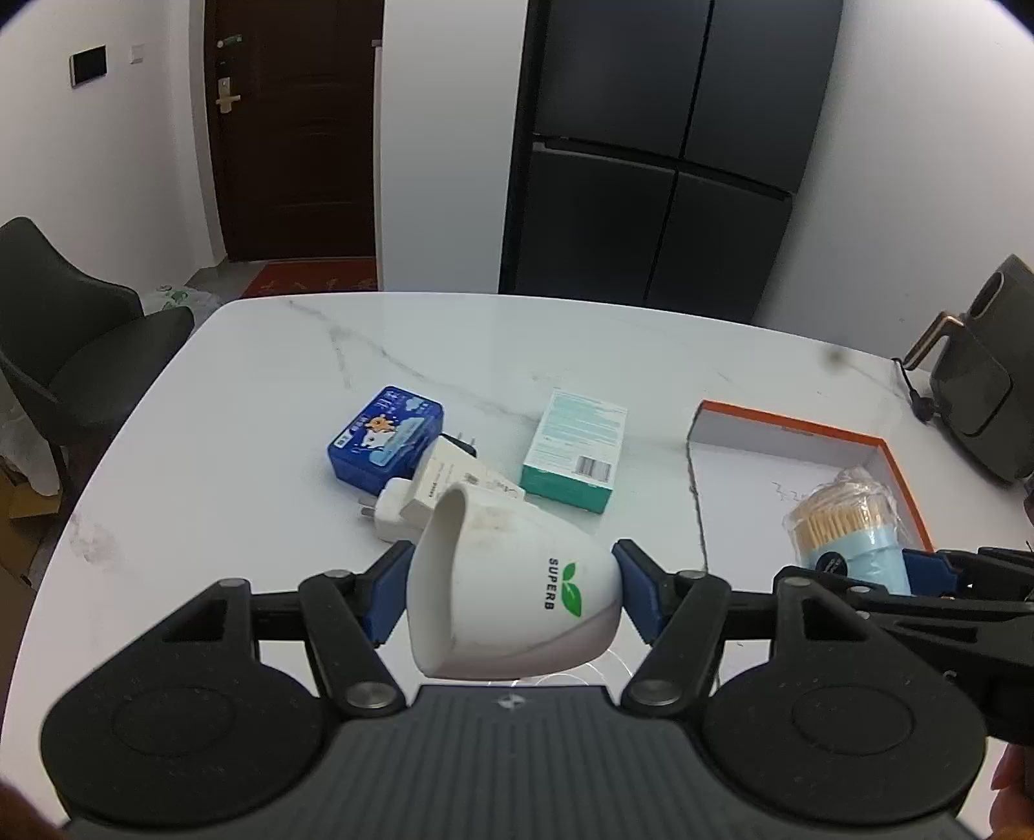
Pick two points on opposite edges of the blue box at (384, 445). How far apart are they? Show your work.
Physical size ≈ 9.4 cm
Edges: (348, 483), (429, 400)
Apparent size = √((429 − 348)² + (483 − 400)²) = 116 px
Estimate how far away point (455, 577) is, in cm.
10.6
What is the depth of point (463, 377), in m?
0.472
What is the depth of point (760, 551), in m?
0.353
